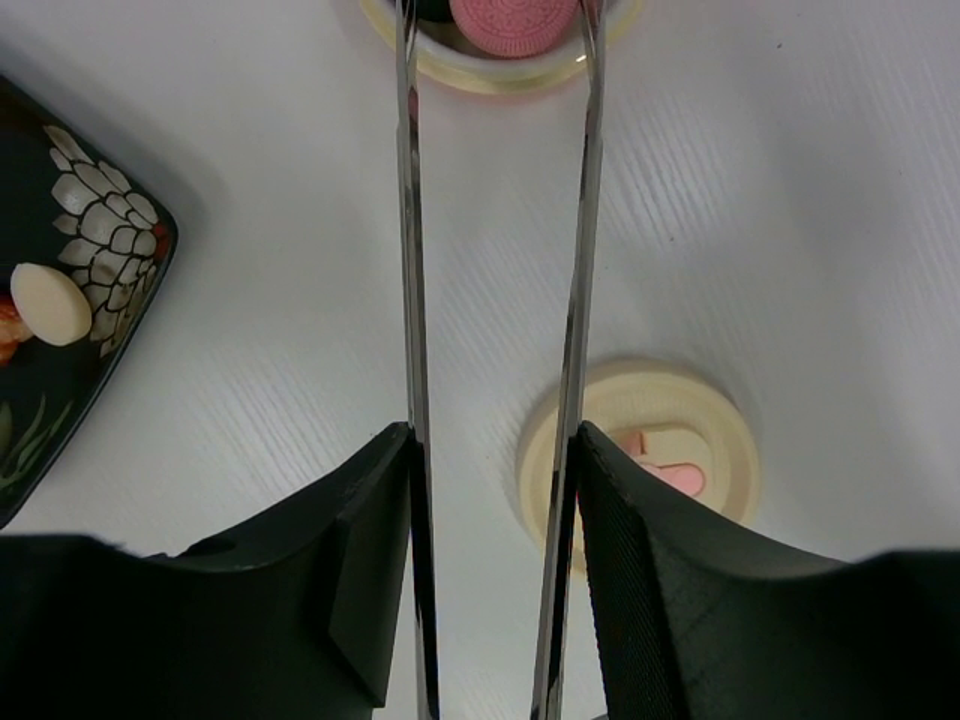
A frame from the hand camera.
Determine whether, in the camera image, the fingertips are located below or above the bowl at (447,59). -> Below
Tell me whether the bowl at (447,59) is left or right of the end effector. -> Left
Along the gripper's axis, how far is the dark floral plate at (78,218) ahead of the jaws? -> Approx. 13.0 cm
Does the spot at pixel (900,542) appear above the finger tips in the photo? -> No
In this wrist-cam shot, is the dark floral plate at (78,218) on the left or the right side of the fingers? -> Left
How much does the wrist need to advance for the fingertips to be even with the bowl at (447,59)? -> Approx. 12.8 cm
